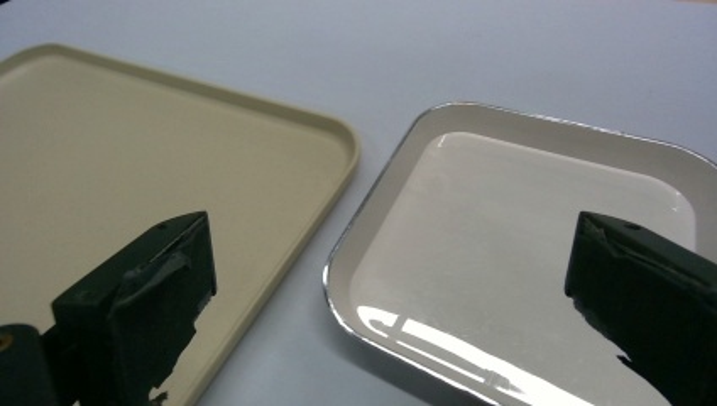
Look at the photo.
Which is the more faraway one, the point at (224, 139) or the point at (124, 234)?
point at (224, 139)
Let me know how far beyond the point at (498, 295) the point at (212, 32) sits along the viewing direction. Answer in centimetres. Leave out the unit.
19.0
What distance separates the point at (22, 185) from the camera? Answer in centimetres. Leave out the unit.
24.7
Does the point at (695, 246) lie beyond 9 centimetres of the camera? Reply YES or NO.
YES.
